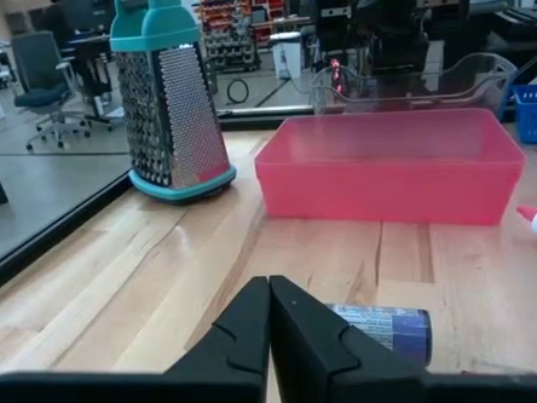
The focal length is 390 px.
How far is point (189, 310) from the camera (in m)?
0.328
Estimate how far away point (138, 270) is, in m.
0.392
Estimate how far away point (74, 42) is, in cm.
360.9
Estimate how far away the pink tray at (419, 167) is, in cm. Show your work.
True size ~ 23.1 cm
Opposite edges: (257, 166), (523, 166)
Size in pixels = 523 - 257 = 266 px
Depth = focal length * true size / size in pixels = 390 * 23.1 / 266 = 33.9 cm
